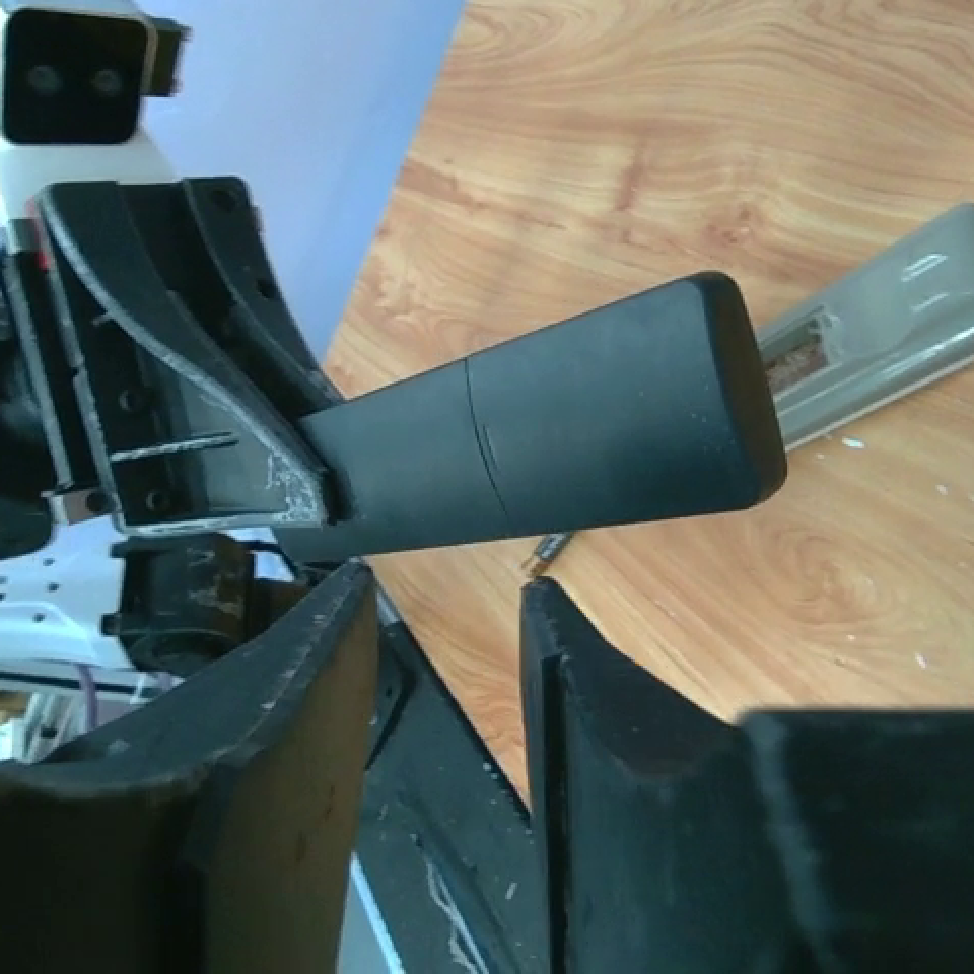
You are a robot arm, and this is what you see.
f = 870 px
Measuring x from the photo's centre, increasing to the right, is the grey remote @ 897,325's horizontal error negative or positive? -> Positive.
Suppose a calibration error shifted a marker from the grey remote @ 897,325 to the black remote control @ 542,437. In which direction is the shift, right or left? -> Left.
